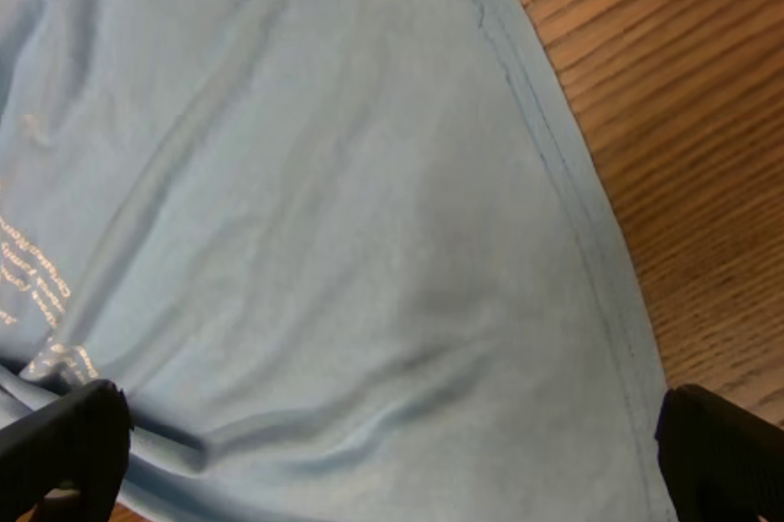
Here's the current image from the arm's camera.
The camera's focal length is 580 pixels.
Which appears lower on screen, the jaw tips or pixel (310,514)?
pixel (310,514)
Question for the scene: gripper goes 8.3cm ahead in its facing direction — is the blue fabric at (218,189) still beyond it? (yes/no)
yes
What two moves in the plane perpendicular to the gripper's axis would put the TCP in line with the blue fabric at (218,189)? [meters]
left 0.075m and down 0.024m
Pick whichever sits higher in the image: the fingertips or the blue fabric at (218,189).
the blue fabric at (218,189)
